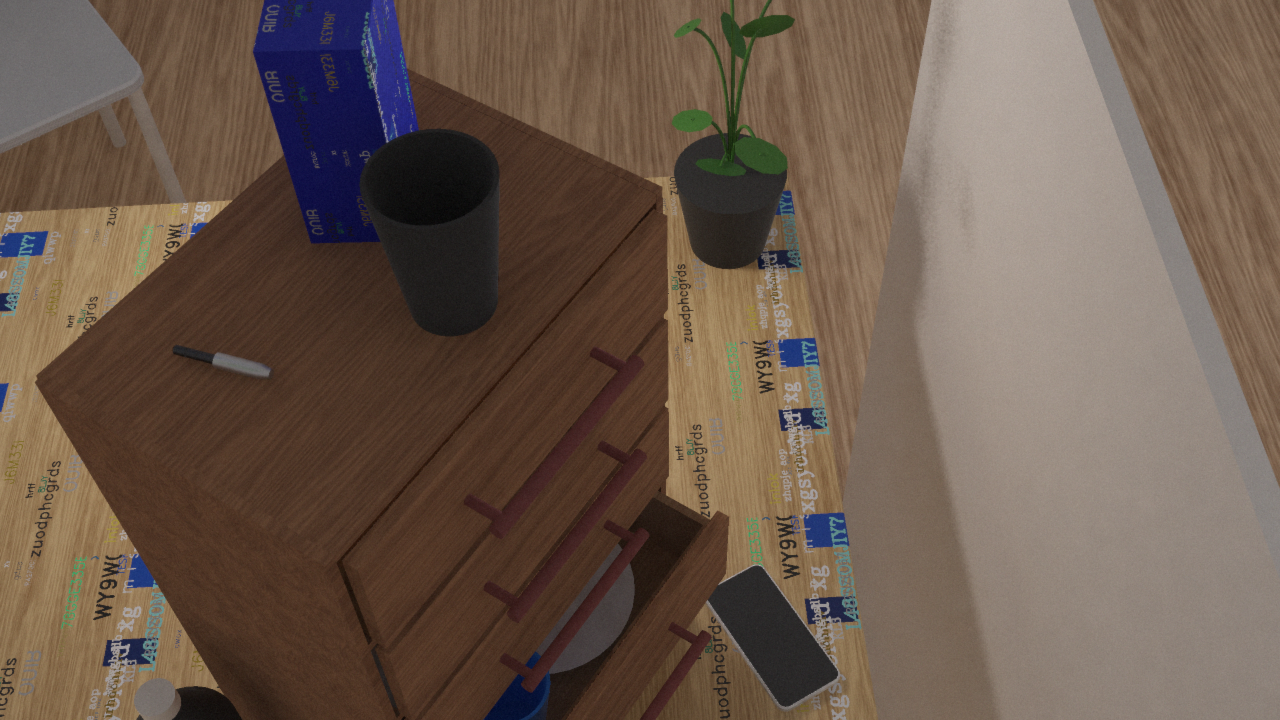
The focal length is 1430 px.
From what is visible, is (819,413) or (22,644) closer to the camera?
(22,644)

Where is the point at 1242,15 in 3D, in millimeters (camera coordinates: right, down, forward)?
(1387, -793, 3294)

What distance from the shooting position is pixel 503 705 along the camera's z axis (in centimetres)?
123.9

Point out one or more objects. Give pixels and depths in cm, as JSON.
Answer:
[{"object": "phone", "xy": [772, 638], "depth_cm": 140.4}, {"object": "plug", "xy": [227, 362], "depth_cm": 88.7}]

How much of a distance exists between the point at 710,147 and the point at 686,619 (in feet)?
2.04

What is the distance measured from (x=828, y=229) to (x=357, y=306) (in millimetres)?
2089

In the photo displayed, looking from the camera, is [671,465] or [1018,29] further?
[671,465]

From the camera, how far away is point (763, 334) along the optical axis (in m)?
1.64

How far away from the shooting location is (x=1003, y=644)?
1460mm

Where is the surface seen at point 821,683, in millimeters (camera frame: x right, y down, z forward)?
(174, 311, 1375)

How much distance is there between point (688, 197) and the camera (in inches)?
63.61

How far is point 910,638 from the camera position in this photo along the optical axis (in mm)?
1943

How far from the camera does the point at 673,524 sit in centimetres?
128.5

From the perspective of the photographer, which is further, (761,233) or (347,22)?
(761,233)

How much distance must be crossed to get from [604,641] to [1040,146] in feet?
1.89

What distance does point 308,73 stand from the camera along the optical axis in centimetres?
83.9

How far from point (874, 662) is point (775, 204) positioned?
0.92m

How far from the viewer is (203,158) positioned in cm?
308.1
